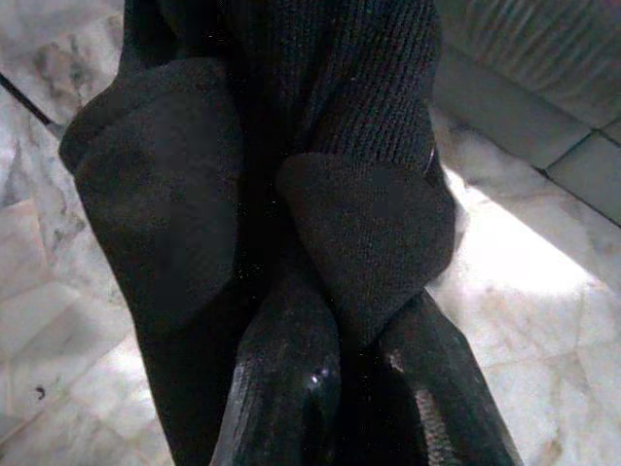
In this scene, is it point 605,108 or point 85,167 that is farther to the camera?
point 605,108

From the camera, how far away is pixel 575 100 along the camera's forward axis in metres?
0.63

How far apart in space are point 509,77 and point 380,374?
0.77m

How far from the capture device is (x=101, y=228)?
3.52 inches

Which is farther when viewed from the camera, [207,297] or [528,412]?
[528,412]

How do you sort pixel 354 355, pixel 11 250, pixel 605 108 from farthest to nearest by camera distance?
pixel 11 250 → pixel 605 108 → pixel 354 355

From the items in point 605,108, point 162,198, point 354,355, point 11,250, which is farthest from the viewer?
point 11,250

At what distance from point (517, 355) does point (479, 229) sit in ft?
0.87

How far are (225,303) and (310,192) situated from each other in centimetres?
3.3

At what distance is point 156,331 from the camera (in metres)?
0.09

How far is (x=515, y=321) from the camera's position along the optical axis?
2.563 feet

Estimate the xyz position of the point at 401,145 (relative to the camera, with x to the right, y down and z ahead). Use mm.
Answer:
(18, -17, 75)

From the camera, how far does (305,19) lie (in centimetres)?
7.5

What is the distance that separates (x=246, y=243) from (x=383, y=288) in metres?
0.04

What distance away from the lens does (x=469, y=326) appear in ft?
2.50

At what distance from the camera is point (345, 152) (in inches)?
2.89

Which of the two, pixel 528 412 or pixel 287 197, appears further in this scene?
pixel 528 412

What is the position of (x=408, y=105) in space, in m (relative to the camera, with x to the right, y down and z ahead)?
(0.019, -0.025, 0.076)

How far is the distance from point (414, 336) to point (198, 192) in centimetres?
5.7

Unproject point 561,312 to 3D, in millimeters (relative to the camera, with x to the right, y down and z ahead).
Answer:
(519, 165, 800)

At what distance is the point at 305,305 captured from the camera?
0.212 feet

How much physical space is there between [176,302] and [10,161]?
3.195 ft

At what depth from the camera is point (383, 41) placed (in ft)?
0.24
